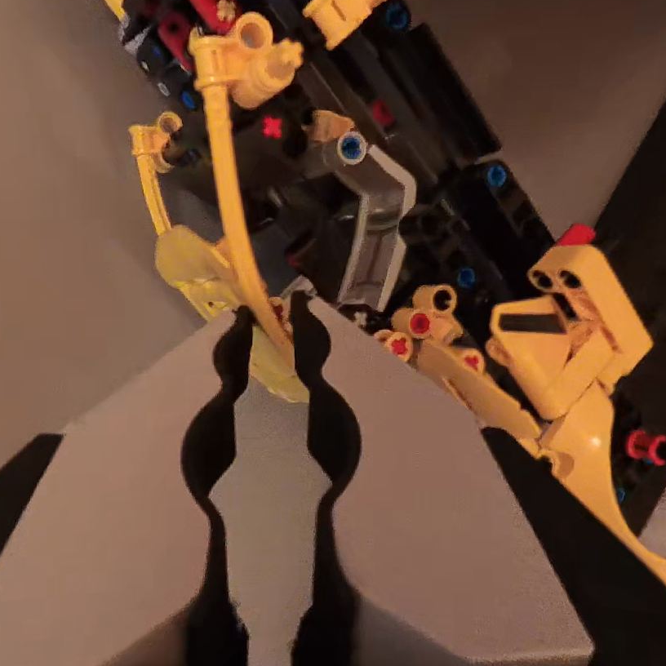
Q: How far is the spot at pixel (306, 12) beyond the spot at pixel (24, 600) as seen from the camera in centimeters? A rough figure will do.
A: 6
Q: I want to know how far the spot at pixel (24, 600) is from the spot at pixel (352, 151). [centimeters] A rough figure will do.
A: 10
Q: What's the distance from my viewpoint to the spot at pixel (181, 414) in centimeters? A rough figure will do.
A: 10
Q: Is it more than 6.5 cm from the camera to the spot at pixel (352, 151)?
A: Yes
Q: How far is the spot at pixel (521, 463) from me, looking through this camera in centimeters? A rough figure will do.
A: 9
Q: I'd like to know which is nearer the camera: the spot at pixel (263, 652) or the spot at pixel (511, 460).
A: spot at pixel (511, 460)
